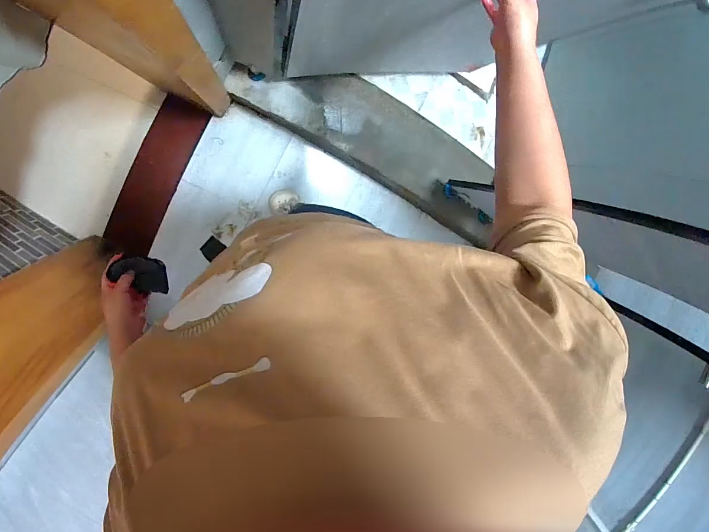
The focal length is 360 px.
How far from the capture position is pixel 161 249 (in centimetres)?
118.4

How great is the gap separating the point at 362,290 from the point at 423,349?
5.4 centimetres

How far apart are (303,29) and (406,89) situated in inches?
24.04

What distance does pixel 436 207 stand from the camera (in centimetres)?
122.5

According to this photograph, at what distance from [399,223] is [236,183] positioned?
61.0 cm

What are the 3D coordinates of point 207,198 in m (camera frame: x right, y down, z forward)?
(-0.511, -0.236, 1.180)

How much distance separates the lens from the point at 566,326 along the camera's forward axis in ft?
0.651

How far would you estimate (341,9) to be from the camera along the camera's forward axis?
0.482m

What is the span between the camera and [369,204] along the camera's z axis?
1311mm

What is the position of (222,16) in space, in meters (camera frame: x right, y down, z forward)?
(-0.282, -0.580, 0.653)

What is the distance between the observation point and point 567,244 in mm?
273

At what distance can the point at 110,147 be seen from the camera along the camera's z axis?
112.1 cm

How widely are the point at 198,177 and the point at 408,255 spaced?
1115mm

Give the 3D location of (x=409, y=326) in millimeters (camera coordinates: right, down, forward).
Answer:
(32, 34, 204)

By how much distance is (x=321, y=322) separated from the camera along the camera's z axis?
0.216 meters

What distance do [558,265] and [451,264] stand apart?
9.3 cm

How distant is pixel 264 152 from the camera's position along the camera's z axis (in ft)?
3.927
